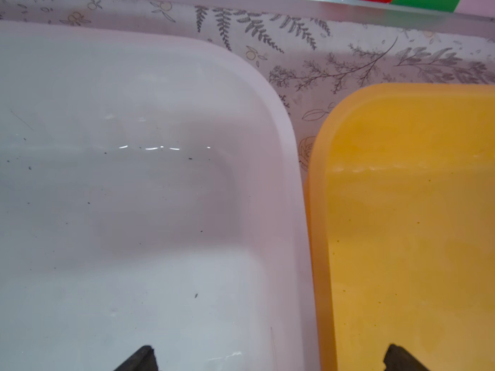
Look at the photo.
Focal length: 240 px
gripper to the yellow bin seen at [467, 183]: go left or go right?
It's right for the yellow bin seen at [467, 183].
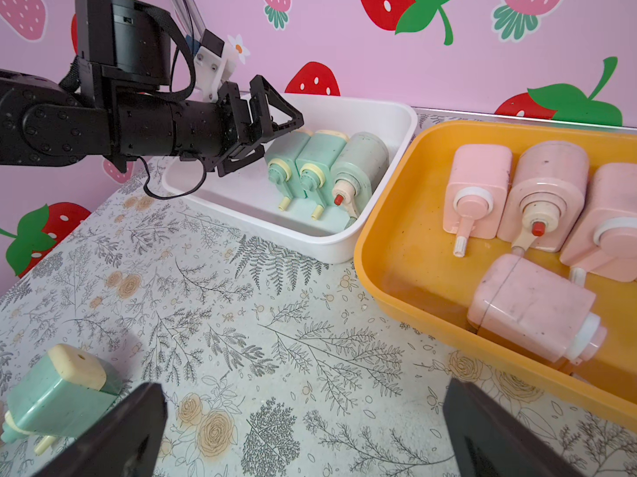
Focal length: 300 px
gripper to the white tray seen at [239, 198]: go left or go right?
It's left for the white tray seen at [239, 198].
